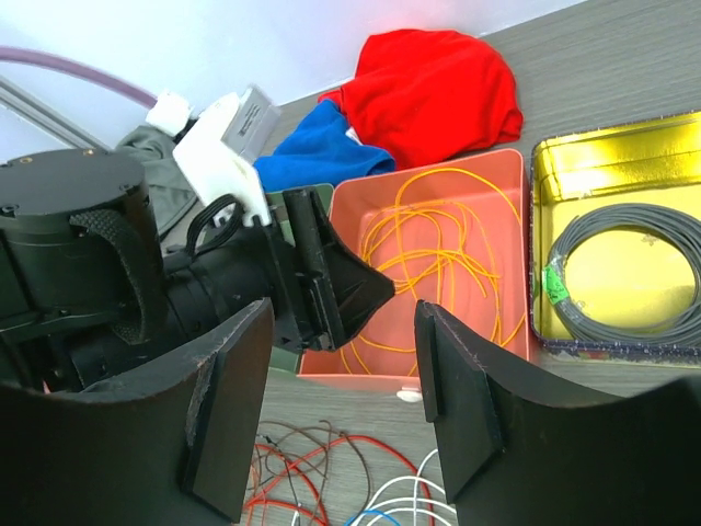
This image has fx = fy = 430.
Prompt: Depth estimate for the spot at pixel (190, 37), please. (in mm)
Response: About 565mm

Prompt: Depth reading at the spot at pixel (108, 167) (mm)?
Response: About 169mm

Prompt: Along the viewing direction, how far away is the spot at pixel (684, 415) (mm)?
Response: About 37mm

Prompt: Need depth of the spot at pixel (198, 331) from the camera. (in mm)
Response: About 207mm

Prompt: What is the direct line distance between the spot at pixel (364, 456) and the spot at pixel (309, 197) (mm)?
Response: About 244mm

